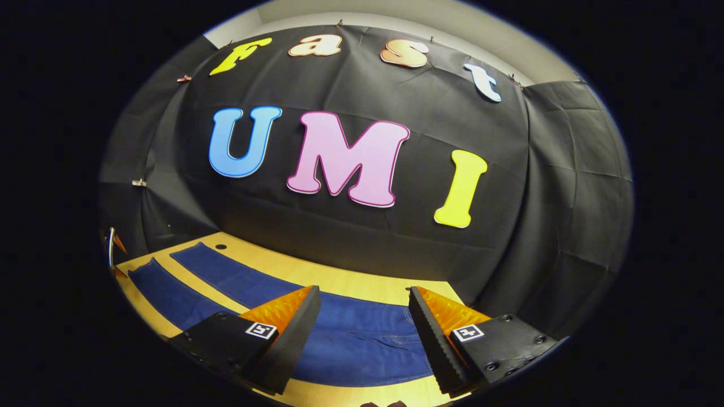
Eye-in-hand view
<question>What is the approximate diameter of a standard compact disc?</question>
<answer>12 centimetres</answer>
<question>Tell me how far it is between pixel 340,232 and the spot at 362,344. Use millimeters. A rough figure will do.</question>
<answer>448</answer>
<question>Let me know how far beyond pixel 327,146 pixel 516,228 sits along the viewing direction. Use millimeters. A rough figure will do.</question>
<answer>121</answer>
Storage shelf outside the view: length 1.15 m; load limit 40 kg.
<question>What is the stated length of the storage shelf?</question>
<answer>1.15 m</answer>
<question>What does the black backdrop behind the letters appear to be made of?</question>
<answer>Fabric</answer>
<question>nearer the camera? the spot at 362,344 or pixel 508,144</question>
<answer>spot at 362,344</answer>
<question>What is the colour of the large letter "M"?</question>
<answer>Pink or light purple</answer>
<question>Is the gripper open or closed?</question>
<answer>The gripper is open.</answer>
